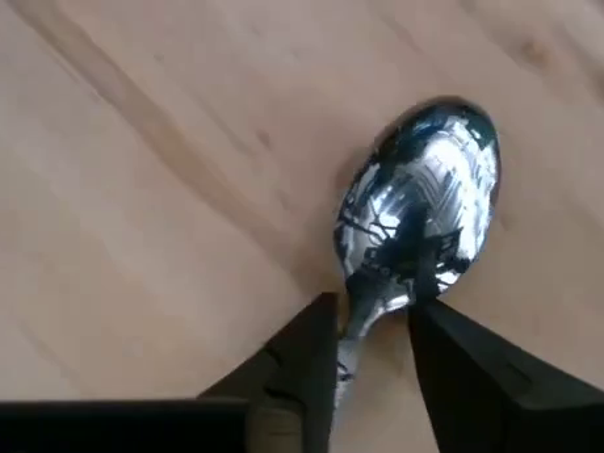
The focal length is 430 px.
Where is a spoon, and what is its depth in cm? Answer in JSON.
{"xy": [415, 214], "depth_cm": 9.0}
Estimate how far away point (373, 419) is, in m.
0.12
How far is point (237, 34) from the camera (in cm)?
10.9
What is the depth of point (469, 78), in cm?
9.9
